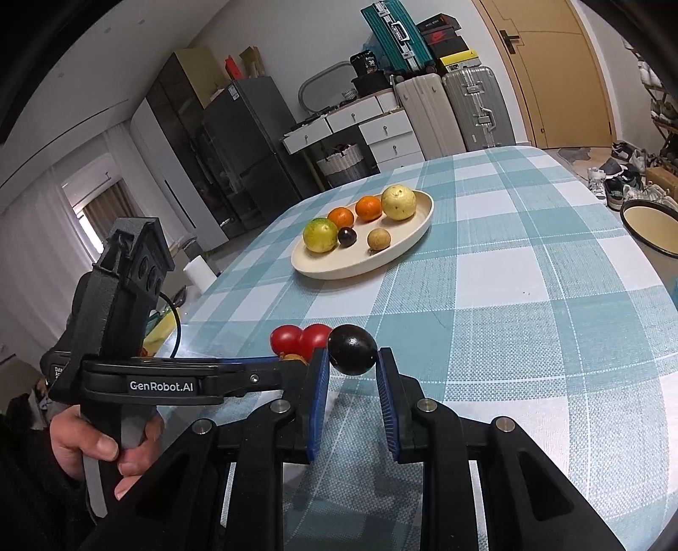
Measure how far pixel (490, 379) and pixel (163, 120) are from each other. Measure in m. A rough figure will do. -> About 3.98 metres apart.
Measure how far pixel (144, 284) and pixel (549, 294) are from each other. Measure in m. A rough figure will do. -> About 0.29 metres apart.
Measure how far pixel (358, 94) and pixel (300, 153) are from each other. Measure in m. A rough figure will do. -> About 0.81 metres apart.
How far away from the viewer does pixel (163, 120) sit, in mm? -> Looks like 2150 millimetres.
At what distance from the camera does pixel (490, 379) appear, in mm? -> It's roughly 141 millimetres from the lens.
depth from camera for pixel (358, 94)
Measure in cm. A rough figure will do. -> Around 155 centimetres.
